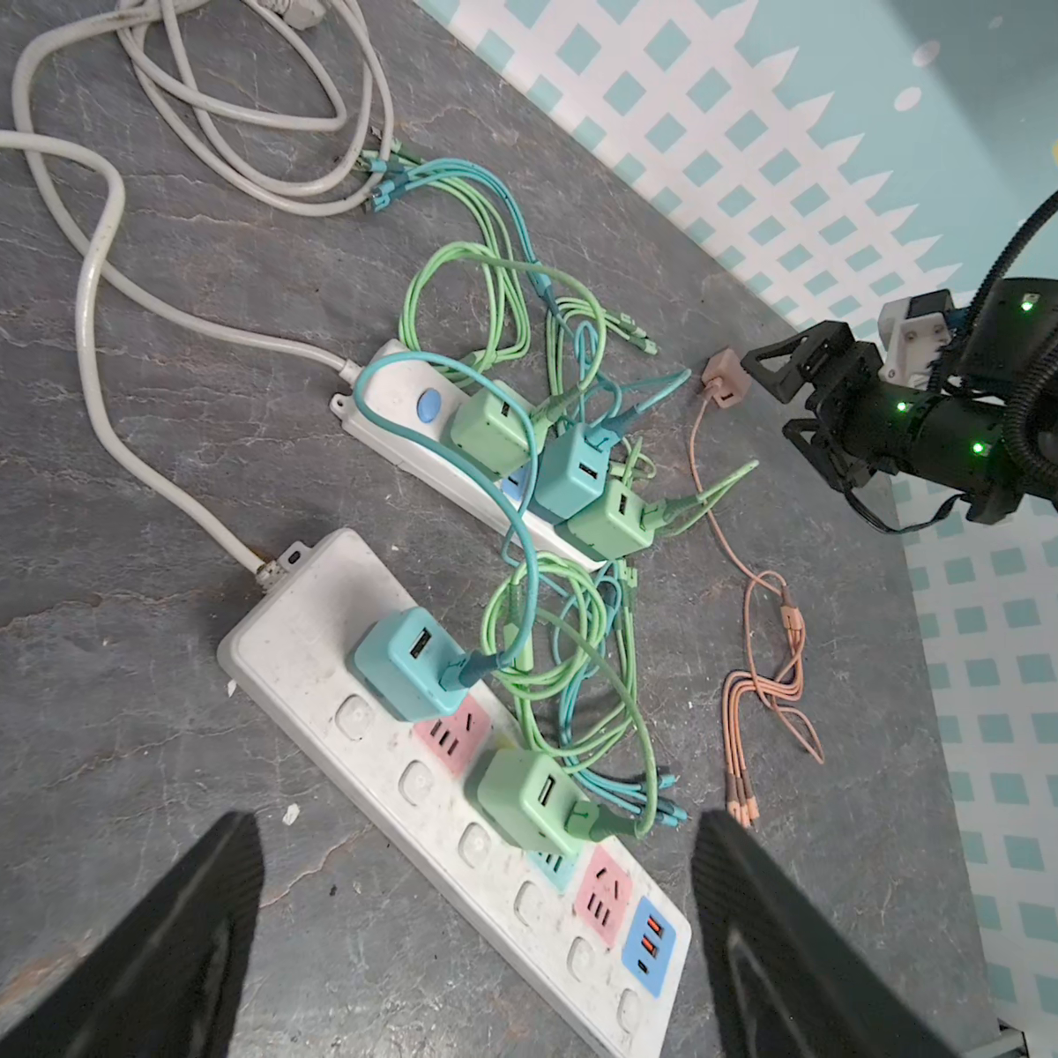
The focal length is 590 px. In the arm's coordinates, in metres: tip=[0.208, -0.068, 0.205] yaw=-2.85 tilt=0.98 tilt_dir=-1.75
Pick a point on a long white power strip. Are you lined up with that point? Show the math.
Long white power strip: at (312, 587)
Where the gripper would land if lowered straight down: (194, 792)
Offset right in the picture ~ 0.031 m
Offset up in the picture ~ 0.079 m
Picture right, in the arm's axes = (cos(yaw), sin(yaw)) = (cos(-2.85), sin(-2.85)) = (-0.958, -0.287)
Picture up, in the arm's axes = (-sin(yaw), cos(yaw)) = (0.287, -0.958)
Move = offset right * picture right + offset up * picture up = 0.031 * (-0.958, -0.287) + 0.079 * (0.287, -0.958) = (-0.007, -0.085) m
Goal = tip + move = (0.208, -0.068) + (-0.007, -0.085) = (0.201, -0.153) m
Distance to move = sqrt((-0.007)**2 + (-0.085)**2) = 0.085 m
Lined up (within 0.02 m)? 0.085 >= 0.02, so no
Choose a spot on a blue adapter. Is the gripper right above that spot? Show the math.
Blue adapter: at (406, 664)
Where the gripper would land if lowered straight down: (194, 792)
Offset right in the picture ~ 0.056 m
Offset up in the picture ~ 0.045 m
Picture right, in the arm's axes = (cos(yaw), sin(yaw)) = (cos(-2.85), sin(-2.85)) = (-0.958, -0.287)
Picture up, in the arm's axes = (-sin(yaw), cos(yaw)) = (0.287, -0.958)
Move = offset right * picture right + offset up * picture up = 0.056 * (-0.958, -0.287) + 0.045 * (0.287, -0.958) = (-0.041, -0.059) m
Goal = tip + move = (0.208, -0.068) + (-0.041, -0.059) = (0.167, -0.127) m
Distance to move = sqrt((-0.041)**2 + (-0.059)**2) = 0.072 m
Lined up (within 0.02 m)? 0.072 >= 0.02, so no
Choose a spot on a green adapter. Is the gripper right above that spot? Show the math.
Green adapter: at (525, 800)
Where the gripper would land if lowered straight down: (194, 792)
Offset right in the picture ~ 0.118 m
Offset up in the picture ~ -0.004 m
Picture right, in the arm's axes = (cos(yaw), sin(yaw)) = (cos(-2.85), sin(-2.85)) = (-0.958, -0.287)
Picture up, in the arm's axes = (-sin(yaw), cos(yaw)) = (0.287, -0.958)
Move = offset right * picture right + offset up * picture up = 0.118 * (-0.958, -0.287) + (-0.004) * (0.287, -0.958) = (-0.114, -0.030) m
Goal = tip + move = (0.208, -0.068) + (-0.114, -0.030) = (0.094, -0.098) m
Distance to move = sqrt((-0.114)**2 + (-0.030)**2) = 0.118 m
Lined up (within 0.02 m)? 0.118 >= 0.02, so no
